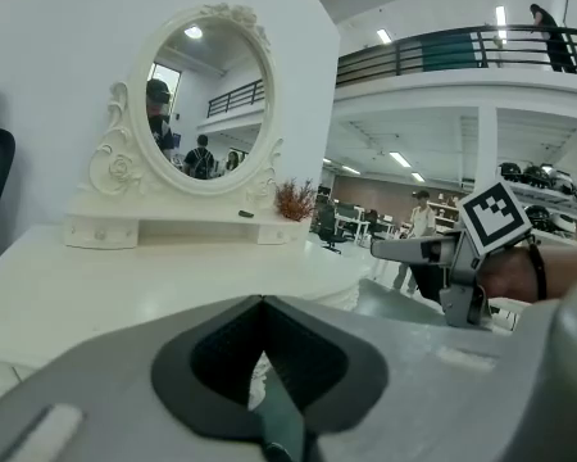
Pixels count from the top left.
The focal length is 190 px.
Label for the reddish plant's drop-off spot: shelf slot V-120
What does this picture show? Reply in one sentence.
It shows a white vanity table with an ornate oval mirror in a large open indoor space, with a gripper in the foreground and another handheld gripper device on the right.

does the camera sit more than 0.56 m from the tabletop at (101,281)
no

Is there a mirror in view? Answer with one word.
Yes

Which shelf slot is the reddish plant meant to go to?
The reddish plant is meant to go to shelf slot V-120.

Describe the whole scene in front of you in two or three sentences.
A cream-white dressing table with a carved oval mirror stands against a white wall, with a small reddish plant beside the mirror. On the right, an arm is next to a gripper device carrying a black-and-white square marker, and behind it is a bright workspace with desks, shelves and a person in a cap. Above is an upper level with a dark railing, where another person is standing.

